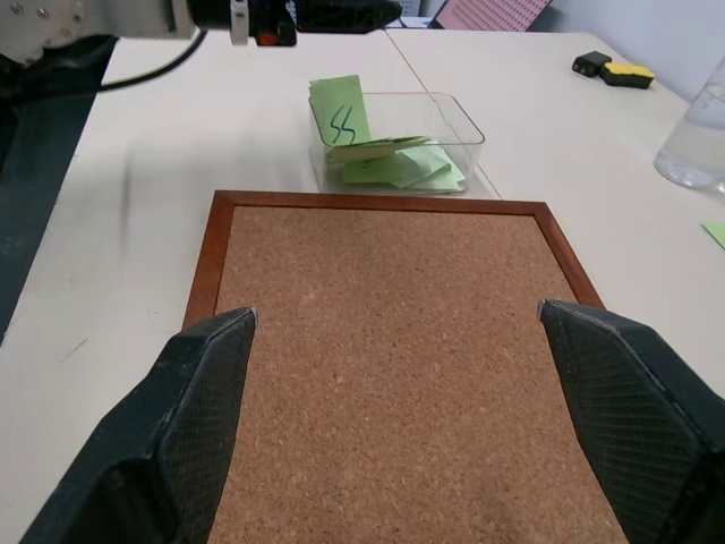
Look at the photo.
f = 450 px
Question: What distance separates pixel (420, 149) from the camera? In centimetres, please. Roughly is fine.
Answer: 39 cm

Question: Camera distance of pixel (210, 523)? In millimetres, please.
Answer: 72 mm

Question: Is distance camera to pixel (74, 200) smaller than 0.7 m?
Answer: yes

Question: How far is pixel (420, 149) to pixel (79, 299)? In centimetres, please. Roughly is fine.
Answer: 29 cm

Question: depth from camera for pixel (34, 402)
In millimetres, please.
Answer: 244 mm

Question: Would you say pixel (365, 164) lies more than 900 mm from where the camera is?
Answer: no

